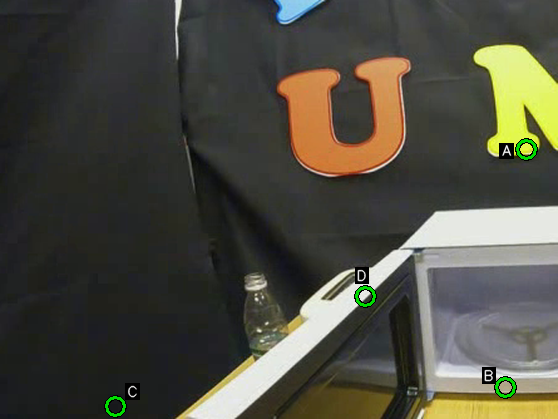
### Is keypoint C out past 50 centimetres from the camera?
Yes.

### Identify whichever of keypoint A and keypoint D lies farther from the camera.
Keypoint A.

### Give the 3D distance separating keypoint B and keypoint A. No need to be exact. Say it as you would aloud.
Fifty-five centimetres.

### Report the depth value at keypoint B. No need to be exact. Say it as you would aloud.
Thirty-nine centimetres.

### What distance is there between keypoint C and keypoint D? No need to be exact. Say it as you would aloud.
Eighty-two centimetres.

